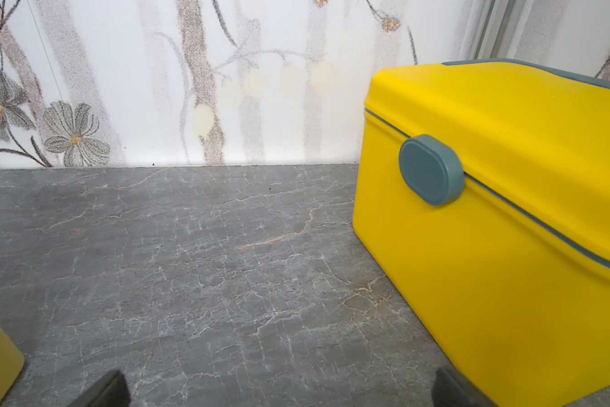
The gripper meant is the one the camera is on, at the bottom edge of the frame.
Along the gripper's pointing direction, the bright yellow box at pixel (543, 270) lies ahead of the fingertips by 6 centimeters.
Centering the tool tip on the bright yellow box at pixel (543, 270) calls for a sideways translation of 13 centimeters right.
